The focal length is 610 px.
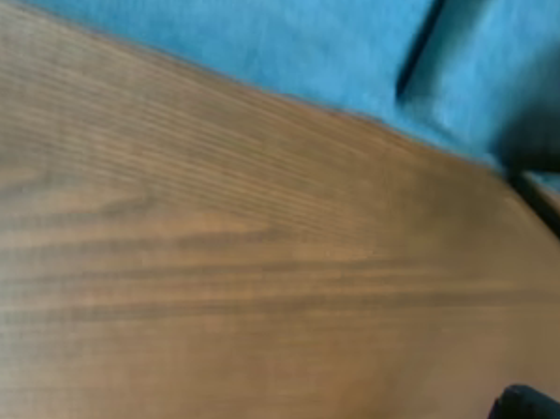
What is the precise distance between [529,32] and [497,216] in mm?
140

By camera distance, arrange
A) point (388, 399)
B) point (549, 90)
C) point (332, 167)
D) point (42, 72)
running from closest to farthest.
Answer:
point (42, 72), point (332, 167), point (549, 90), point (388, 399)

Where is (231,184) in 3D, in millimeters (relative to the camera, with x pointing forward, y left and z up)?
(284, 23, 12)

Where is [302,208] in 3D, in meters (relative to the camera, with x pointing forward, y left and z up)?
(0.316, -0.010, 0.001)

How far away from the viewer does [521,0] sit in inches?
11.94

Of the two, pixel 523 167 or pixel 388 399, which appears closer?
pixel 523 167

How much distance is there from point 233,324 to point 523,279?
25.0 centimetres

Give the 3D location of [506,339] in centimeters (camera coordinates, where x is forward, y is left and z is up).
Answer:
(49.5, -17.2, -10.0)

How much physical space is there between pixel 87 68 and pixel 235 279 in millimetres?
134

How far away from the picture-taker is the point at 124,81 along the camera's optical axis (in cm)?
23.3

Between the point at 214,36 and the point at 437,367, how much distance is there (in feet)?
1.018

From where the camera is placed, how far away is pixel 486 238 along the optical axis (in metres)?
0.422

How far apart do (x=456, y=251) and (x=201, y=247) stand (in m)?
0.191

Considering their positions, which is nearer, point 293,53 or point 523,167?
point 293,53

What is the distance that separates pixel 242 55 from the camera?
0.258 m

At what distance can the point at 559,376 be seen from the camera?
0.577 metres

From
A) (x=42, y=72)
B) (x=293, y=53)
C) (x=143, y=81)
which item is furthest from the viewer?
(x=293, y=53)

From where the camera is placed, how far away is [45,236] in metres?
0.241

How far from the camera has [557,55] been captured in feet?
1.079

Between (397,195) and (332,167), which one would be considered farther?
(397,195)

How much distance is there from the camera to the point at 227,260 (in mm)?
302

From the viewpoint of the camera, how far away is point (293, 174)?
30.3 centimetres

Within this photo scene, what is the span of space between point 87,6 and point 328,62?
0.117 m
